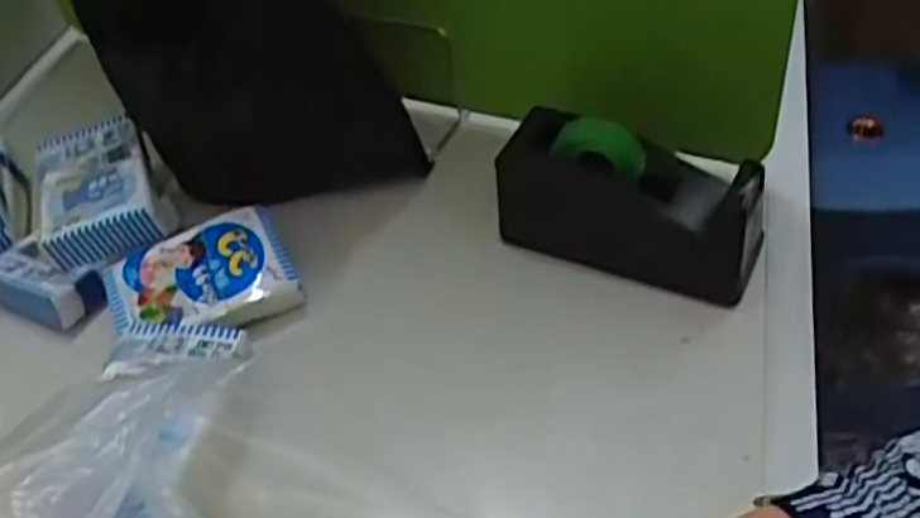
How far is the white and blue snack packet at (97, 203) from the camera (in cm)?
58.7
